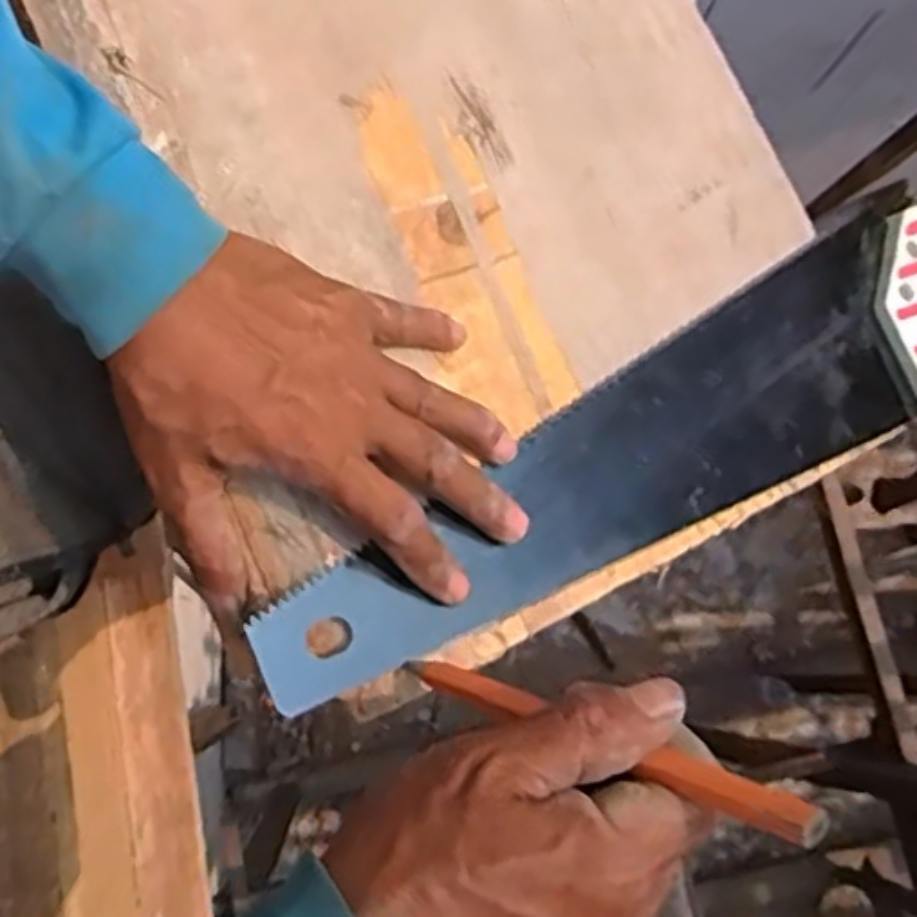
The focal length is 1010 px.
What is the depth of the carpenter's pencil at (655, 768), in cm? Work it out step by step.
Edges: (413, 661), (824, 833)
Physical size across the line of sight ≈ 13.5 cm
Apparent size = √((824 - 413)² + (833 - 661)²) = 446 px
Distance = focal length × physical size / apparent size = 1010 × 13.5 / 446 = 30.6 cm
